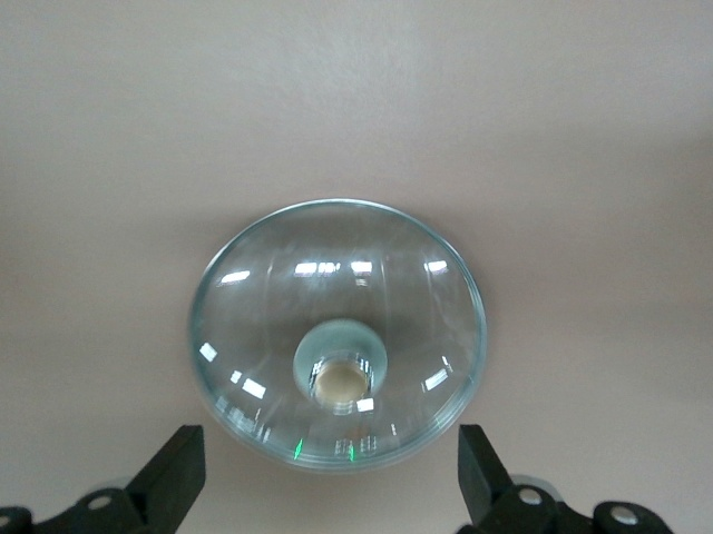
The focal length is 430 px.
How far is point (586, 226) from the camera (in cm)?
31.8
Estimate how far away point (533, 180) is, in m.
0.30
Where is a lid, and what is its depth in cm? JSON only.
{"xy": [335, 289], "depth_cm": 31.9}
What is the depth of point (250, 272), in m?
0.31
